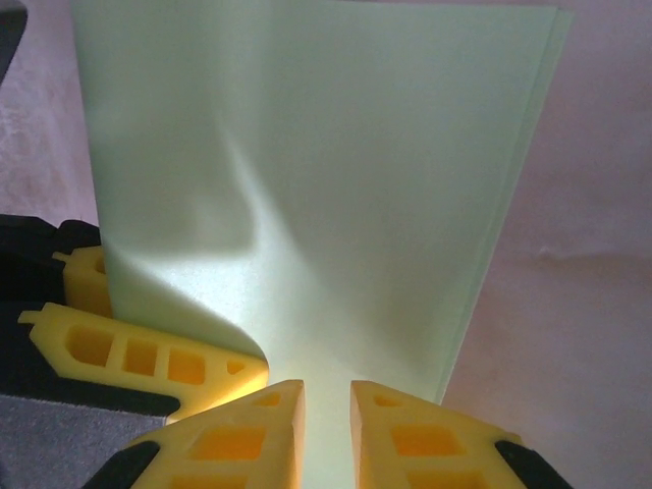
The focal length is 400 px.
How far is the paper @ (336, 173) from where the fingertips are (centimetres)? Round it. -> 5 cm
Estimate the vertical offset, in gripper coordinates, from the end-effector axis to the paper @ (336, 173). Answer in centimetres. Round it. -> 5 cm up
